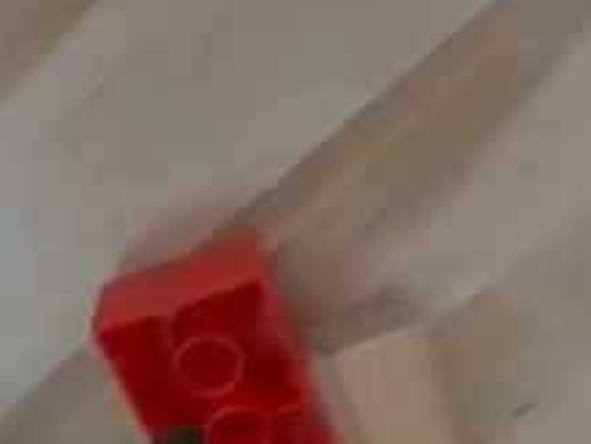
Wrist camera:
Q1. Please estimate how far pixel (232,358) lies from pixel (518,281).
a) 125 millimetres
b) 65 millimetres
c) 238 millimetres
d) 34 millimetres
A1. b) 65 millimetres

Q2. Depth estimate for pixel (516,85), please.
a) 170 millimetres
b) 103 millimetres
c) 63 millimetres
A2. a) 170 millimetres

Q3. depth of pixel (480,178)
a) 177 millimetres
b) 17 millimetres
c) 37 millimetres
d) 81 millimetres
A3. a) 177 millimetres

